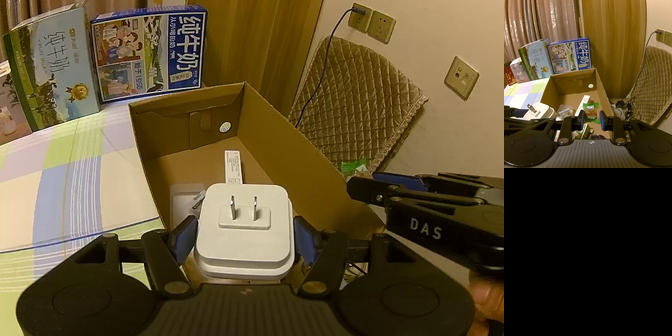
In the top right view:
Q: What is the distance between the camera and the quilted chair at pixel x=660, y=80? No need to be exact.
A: Approximately 48 centimetres
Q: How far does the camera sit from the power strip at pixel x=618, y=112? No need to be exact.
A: Approximately 71 centimetres
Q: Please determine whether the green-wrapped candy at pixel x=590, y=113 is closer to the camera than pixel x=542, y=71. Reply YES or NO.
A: YES
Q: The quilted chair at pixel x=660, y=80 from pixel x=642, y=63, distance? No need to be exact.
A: Approximately 23 centimetres
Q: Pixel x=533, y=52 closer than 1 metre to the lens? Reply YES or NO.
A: YES
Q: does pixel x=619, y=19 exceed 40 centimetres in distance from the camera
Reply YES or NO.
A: YES
